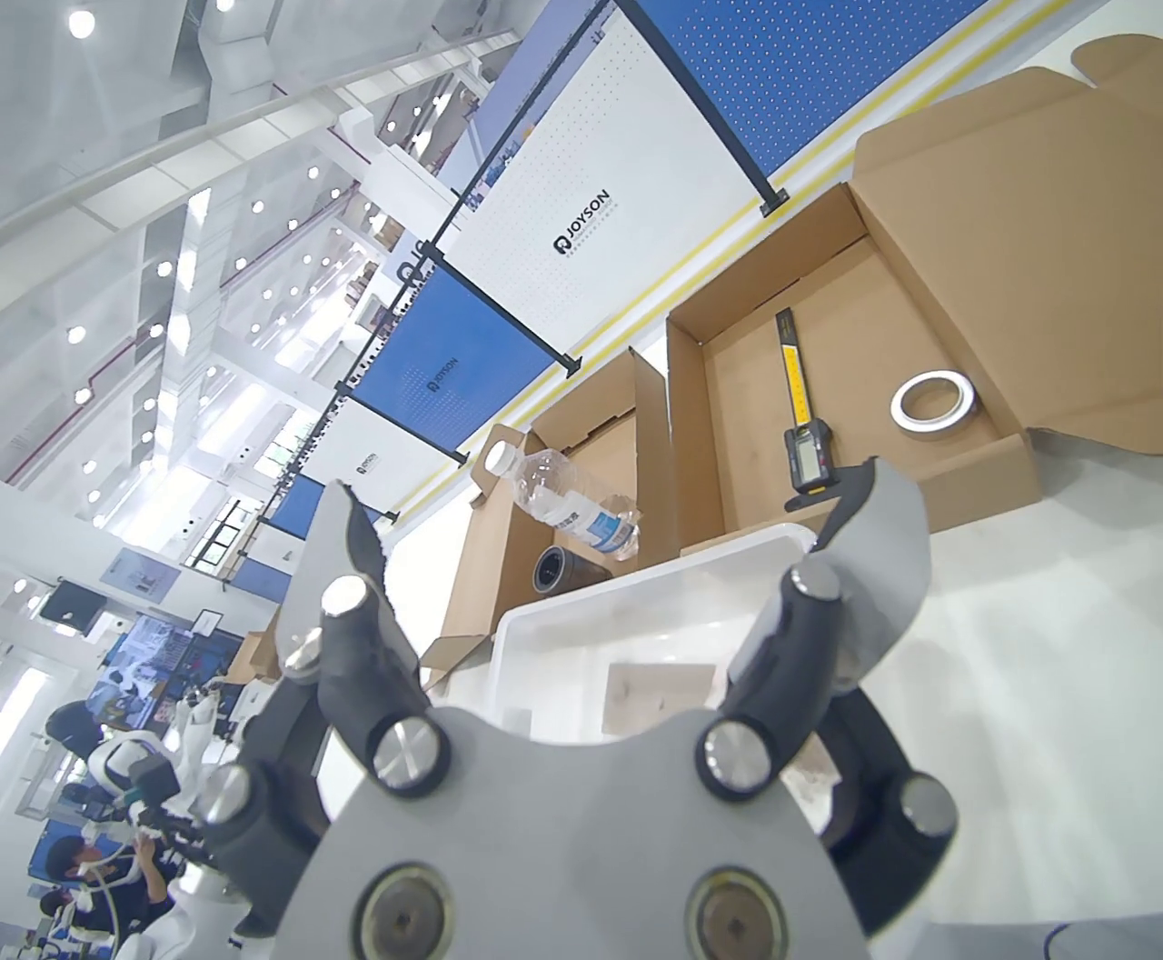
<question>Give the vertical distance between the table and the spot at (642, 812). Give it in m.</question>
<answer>0.264</answer>
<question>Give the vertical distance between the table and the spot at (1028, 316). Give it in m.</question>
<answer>0.057</answer>
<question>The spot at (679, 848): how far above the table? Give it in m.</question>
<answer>0.262</answer>
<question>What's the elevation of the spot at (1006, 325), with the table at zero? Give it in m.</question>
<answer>0.061</answer>
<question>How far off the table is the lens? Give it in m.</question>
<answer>0.316</answer>
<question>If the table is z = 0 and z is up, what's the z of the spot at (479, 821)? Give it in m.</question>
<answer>0.279</answer>
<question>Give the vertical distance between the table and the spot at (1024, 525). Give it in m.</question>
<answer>0.000</answer>
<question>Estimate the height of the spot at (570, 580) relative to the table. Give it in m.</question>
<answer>0.058</answer>
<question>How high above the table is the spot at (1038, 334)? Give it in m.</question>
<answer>0.058</answer>
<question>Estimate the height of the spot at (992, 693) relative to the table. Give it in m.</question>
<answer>0.000</answer>
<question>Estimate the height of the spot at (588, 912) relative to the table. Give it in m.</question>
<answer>0.271</answer>
